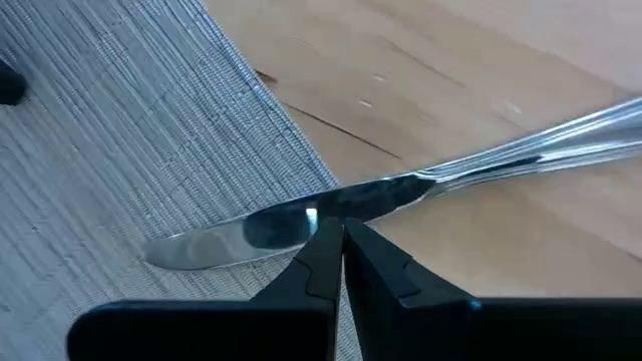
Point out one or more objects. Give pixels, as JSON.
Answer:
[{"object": "knife", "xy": [331, 217]}]

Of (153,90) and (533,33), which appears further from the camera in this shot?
(153,90)

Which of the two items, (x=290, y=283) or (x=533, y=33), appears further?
(x=533, y=33)

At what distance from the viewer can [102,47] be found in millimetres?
132

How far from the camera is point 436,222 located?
0.398 feet

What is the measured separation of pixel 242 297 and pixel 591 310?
0.410 feet

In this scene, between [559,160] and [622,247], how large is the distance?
3.8cm

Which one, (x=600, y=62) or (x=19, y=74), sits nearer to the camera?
(x=600, y=62)

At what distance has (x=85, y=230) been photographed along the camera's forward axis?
0.475 feet

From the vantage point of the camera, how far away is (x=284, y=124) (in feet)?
0.410

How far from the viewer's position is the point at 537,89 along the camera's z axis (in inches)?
4.34

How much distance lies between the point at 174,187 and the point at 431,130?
0.104 m

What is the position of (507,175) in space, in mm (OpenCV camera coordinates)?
(67, -2, 115)

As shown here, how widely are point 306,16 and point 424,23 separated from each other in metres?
0.042

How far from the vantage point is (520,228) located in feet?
0.385

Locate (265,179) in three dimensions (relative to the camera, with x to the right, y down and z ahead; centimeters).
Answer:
(-2.1, -0.1, 12.9)

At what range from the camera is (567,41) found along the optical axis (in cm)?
10.7

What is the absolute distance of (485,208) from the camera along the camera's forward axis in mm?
118
